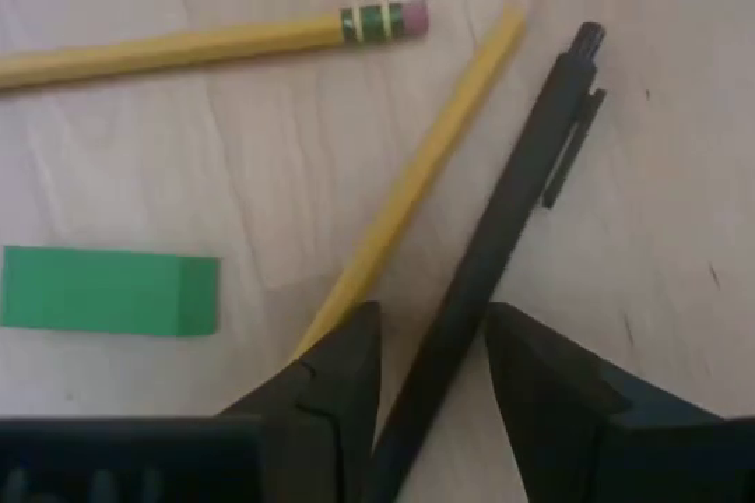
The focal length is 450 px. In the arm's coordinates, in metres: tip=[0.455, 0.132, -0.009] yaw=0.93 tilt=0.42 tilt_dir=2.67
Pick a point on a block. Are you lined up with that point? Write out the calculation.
Block: pixel (94, 291)
Where the gripper would land: (442, 324)
Error right in the picture ≈ -0.081 m
Error up in the picture ≈ 0.008 m
Picture right, in the arm's axes = (cos(yaw), sin(yaw)) = (cos(0.93), sin(0.93)) = (0.598, 0.802)
Picture up, in the arm's axes = (-sin(yaw), cos(yaw)) = (-0.802, 0.598)
Move = error right · picture right + error up · picture up = -0.081 · (0.598, 0.802) + 0.008 · (-0.802, 0.598) = (-0.055, -0.060) m
Goal = tip + move = (0.455, 0.132) + (-0.055, -0.060) = (0.400, 0.072) m
Length of the move = √((-0.055)² + (-0.060)²) = 0.081 m
Lined up (within 0.02 m)? 0.081 ≥ 0.02, so no
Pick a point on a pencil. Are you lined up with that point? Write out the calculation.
Pencil: pixel (374, 23)
Where the gripper would land: (442, 324)
Error right in the picture ≈ -0.015 m
Error up in the picture ≈ 0.071 m
Picture right, in the arm's axes = (cos(yaw), sin(yaw)) = (cos(0.93), sin(0.93)) = (0.598, 0.802)
Picture up, in the arm's axes = (-sin(yaw), cos(yaw)) = (-0.802, 0.598)
Move = error right · picture right + error up · picture up = -0.015 · (0.598, 0.802) + 0.071 · (-0.802, 0.598) = (-0.066, 0.030) m
Goal = tip + move = (0.455, 0.132) + (-0.066, 0.030) = (0.389, 0.162) m
Length of the move = √((-0.066)² + 0.030²) = 0.072 m
Lined up (within 0.02 m)? 0.072 ≥ 0.02, so no
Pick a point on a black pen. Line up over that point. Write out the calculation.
Black pen: pixel (562, 113)
Where the gripper would land: (442, 324)
Error right in the picture ≈ 0.028 m
Error up in the picture ≈ 0.048 m
Picture right, in the arm's axes = (cos(yaw), sin(yaw)) = (cos(0.93), sin(0.93)) = (0.598, 0.802)
Picture up, in the arm's axes = (-sin(yaw), cos(yaw)) = (-0.802, 0.598)
Move = error right · picture right + error up · picture up = 0.028 · (0.598, 0.802) + 0.048 · (-0.802, 0.598) = (-0.022, 0.051) m
Goal = tip + move = (0.455, 0.132) + (-0.022, 0.051) = (0.433, 0.183) m
Length of the move = √((-0.022)² + 0.051²) = 0.056 m
Lined up before moving (within 0.02 m)? 0.056 ≥ 0.02, so no
